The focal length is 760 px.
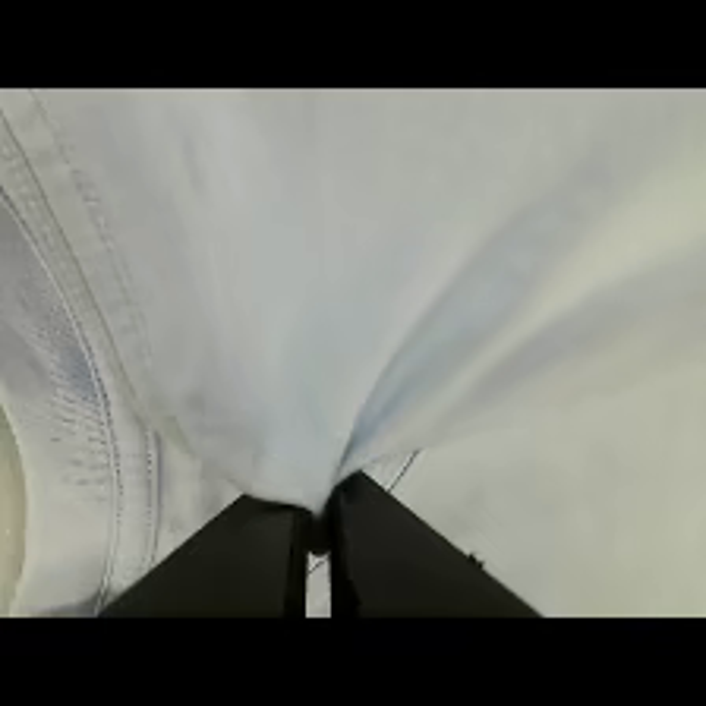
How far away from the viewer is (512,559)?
24.6cm

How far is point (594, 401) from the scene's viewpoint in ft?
0.74

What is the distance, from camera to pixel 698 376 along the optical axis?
9.18 inches

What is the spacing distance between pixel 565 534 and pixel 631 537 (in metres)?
0.03

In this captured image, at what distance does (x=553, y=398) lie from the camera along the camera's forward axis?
8.67 inches

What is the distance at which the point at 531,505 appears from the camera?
237 mm

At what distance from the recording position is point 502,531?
0.24 meters

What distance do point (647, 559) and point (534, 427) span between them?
85 millimetres

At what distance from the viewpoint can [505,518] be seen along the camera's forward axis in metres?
0.24

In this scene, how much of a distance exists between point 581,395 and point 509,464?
30mm

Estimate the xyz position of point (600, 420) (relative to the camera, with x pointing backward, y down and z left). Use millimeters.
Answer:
(-230, 17, -82)

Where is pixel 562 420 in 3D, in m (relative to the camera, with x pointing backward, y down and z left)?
(-0.225, 0.017, -0.069)

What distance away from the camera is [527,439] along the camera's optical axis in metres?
0.23

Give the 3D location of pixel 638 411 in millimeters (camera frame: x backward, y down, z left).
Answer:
(-233, 14, -95)

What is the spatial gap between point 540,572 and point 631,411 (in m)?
0.06

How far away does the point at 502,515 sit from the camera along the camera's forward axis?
9.27 inches
